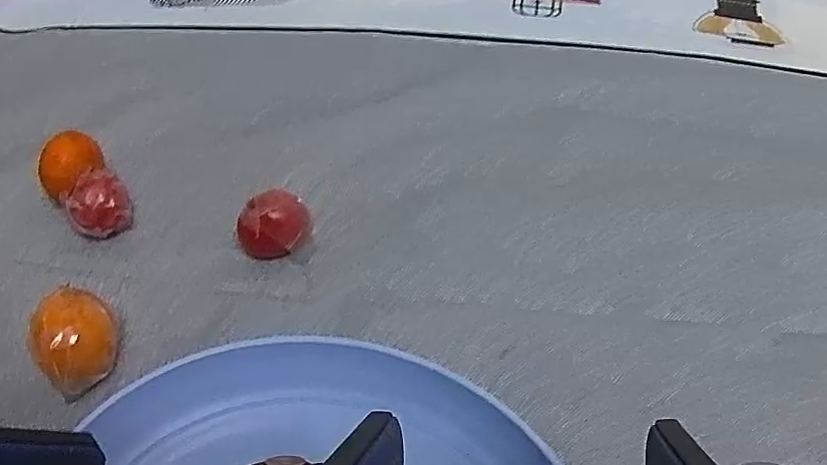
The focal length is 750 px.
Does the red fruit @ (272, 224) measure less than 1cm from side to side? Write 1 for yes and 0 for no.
0

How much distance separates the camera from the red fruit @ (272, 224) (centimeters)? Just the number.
31.8

